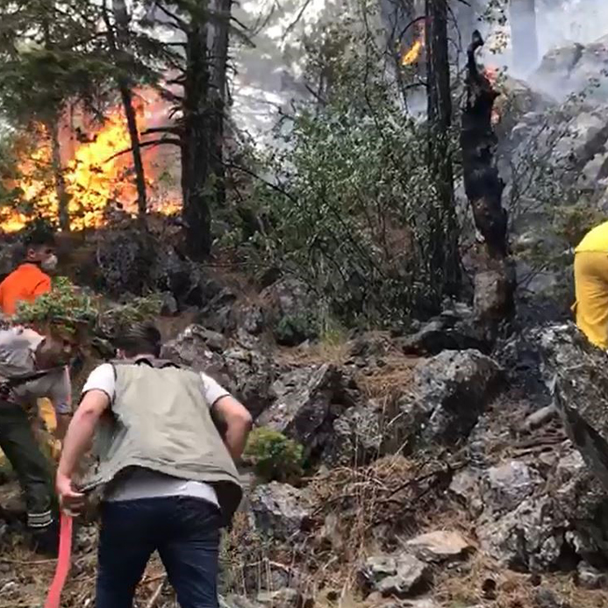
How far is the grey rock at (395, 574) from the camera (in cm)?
563.3
